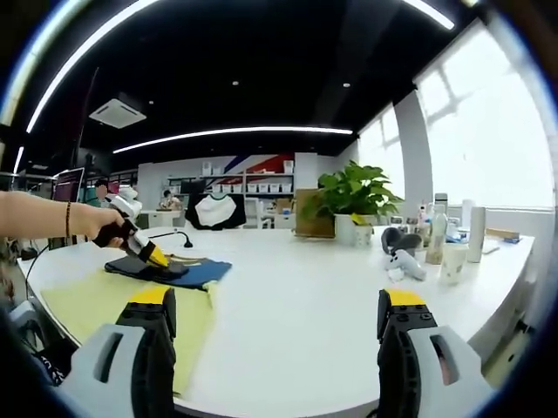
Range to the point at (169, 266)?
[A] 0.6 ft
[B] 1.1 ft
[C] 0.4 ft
B
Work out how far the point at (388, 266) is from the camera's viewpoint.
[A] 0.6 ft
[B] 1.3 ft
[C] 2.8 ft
B
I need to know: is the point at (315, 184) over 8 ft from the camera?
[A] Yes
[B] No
A
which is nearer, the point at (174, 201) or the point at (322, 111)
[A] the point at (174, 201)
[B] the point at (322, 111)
B
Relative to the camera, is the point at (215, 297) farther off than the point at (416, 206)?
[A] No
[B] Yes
A
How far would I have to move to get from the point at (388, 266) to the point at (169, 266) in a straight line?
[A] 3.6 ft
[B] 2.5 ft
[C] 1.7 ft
C
